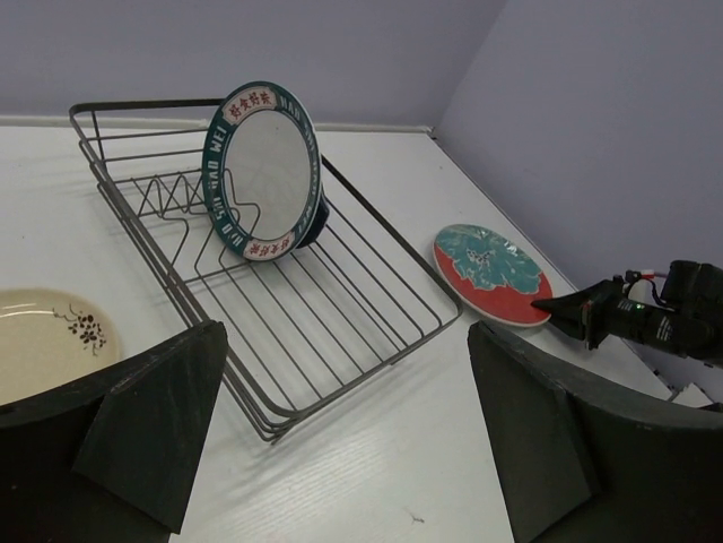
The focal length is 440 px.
Input: Which is nearest the camera out of the spot at pixel (205,258) and the spot at pixel (221,44)?
Output: The spot at pixel (205,258)
Input: How far is the spot at pixel (94,518) from me, looking through this camera?
Output: 0.079 m
Input: From where this photo was taken, how far away is the spot at pixel (95,334)?
Output: 0.410 m
Input: Find the depth of the spot at pixel (656,128).
Output: 0.714 m
